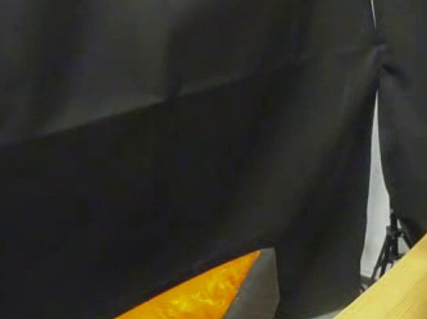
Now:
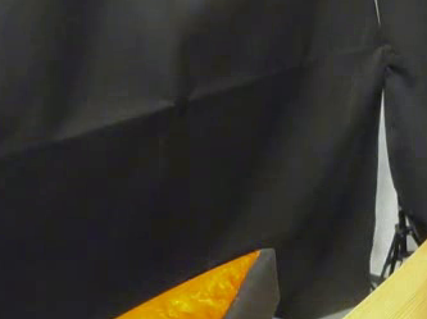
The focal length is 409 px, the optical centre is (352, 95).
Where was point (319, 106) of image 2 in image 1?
[312, 106]
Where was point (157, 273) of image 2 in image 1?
[144, 271]
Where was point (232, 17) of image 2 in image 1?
[226, 13]
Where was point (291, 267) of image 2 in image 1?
[286, 267]
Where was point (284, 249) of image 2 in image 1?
[281, 249]
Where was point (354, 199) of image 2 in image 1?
[346, 200]
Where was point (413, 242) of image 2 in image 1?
[404, 245]
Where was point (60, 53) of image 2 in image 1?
[51, 46]
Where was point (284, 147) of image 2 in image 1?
[275, 147]
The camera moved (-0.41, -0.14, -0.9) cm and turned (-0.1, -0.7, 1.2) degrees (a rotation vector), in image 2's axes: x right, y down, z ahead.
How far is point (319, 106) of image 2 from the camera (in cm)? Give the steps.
Match in image 1: (312, 106)
Lens distortion: small
With the camera's turn undone = (312, 106) rotated by (0.1, 0.7, -1.2) degrees = (317, 106)
Disparity in x = 317 − 319 = -2 px, too small to triangulate
Estimated depth ≈ 93.0 cm
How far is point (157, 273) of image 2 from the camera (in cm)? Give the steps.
Match in image 1: (144, 271)
Lens distortion: too large to triangulate
Estimated depth ≈ 60.7 cm
